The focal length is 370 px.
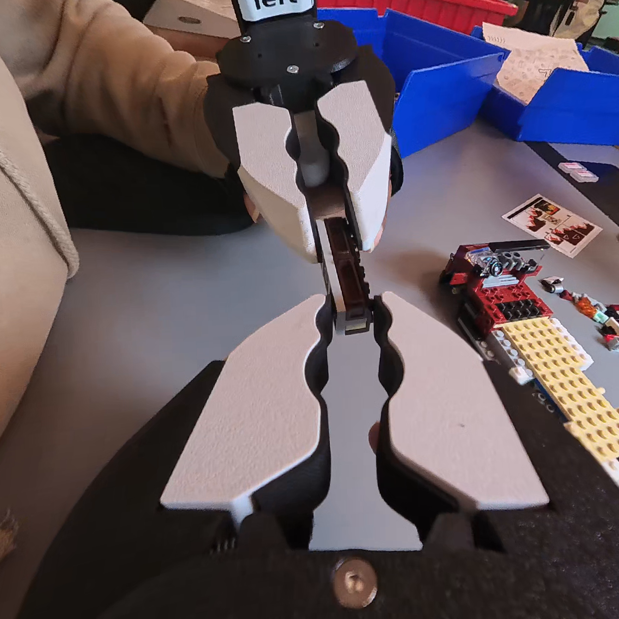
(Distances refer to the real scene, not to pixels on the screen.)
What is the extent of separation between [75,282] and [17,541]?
0.15m

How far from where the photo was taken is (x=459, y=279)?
254 millimetres

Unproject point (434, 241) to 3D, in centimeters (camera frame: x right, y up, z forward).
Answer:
(12.0, 6.3, 33.7)

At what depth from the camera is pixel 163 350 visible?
0.23 m

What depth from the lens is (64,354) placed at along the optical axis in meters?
0.22

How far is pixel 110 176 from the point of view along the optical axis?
319 millimetres

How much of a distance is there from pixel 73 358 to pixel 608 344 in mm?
364

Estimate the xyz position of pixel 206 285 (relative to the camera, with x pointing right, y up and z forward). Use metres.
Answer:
(-0.068, 0.016, 0.271)

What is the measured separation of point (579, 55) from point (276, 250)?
71.8 centimetres

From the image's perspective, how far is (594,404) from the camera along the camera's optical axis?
0.20 metres

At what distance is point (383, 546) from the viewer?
162 mm

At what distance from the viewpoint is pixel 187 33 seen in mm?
608

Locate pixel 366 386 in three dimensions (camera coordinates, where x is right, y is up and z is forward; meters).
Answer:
(0.037, -0.047, 0.221)

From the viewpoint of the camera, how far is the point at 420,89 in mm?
375

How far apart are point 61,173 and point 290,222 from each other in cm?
25.0

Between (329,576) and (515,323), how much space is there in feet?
0.79

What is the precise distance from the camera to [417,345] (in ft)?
0.32

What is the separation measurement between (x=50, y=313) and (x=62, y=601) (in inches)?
8.12
